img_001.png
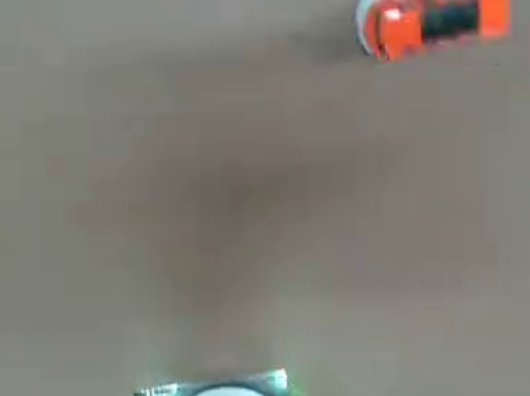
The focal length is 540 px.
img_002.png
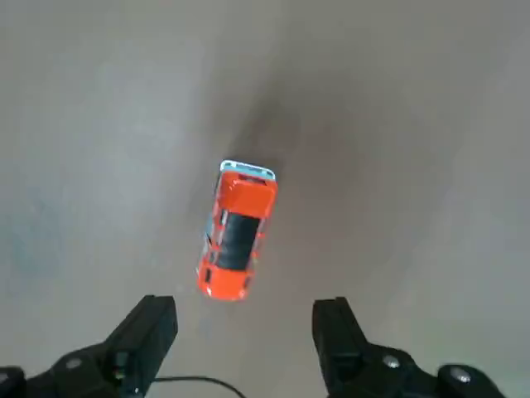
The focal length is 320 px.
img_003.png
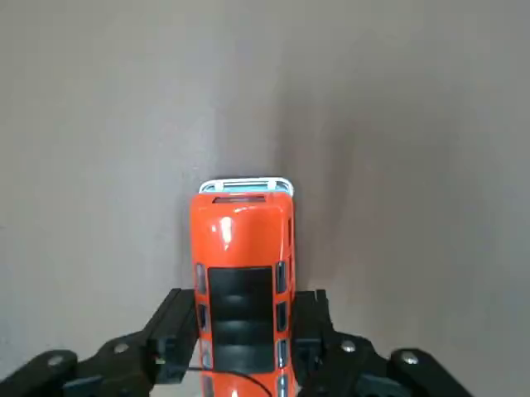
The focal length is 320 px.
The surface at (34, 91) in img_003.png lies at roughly 173 millimetres from the camera.
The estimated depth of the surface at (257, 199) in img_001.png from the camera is 568 millimetres.
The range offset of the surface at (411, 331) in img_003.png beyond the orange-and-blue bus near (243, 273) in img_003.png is 58 millimetres.
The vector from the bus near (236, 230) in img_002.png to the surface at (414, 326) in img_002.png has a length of 274 millimetres.
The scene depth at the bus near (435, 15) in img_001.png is 449 millimetres.
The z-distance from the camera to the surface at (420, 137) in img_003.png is 176 millimetres.
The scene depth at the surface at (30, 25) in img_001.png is 485 millimetres.
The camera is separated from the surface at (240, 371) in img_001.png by 669 millimetres.
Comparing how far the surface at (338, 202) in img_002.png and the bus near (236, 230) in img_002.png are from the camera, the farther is the surface at (338, 202) in img_002.png.
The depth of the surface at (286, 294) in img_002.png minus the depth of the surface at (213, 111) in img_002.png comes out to 67 millimetres.
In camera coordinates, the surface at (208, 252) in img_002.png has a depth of 275 millimetres.
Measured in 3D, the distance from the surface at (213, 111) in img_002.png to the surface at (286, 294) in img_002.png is 203 millimetres.
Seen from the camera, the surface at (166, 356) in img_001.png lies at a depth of 652 millimetres.
